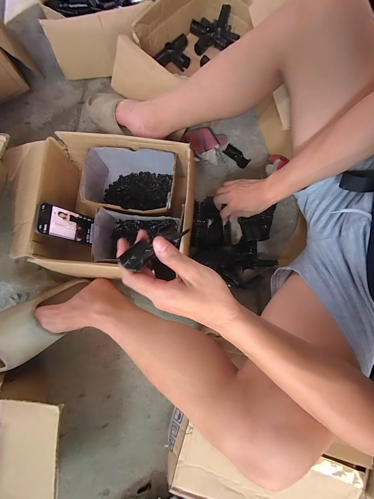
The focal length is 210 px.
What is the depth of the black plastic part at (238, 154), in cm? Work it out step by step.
Edges: (225, 147), (247, 165)
Real span parallel to the image plane ~ 8.3 cm
Apparent span = sqrt((247 - 225)**2 + (165 - 147)**2) = 28 px
Distance = focal length * real span / apparent span = 210 * 8.3 / 28 = 62.3 cm
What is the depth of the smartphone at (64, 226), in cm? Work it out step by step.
Edges: (37, 216), (92, 229)
Real span parallel to the image plane ~ 13.2 cm
Apparent span = sqrt((92 - 37)**2 + (229 - 216)**2) = 57 px
Distance = focal length * real span / apparent span = 210 * 13.2 / 57 = 48.6 cm
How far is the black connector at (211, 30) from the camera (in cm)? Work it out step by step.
Edges: (194, 48), (239, 35)
Real span parallel to the image plane ~ 14.7 cm
Apparent span = sqrt((239 - 194)**2 + (48 - 35)**2) = 47 px
Distance = focal length * real span / apparent span = 210 * 14.7 / 47 = 65.7 cm
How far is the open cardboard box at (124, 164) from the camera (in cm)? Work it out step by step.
Edges: (82, 169), (174, 174)
Real span parallel to the image plane ~ 23.2 cm
Apparent span = sqrt((174 - 82)**2 + (174 - 169)**2) = 92 px
Distance = focal length * real span / apparent span = 210 * 23.2 / 92 = 53.0 cm
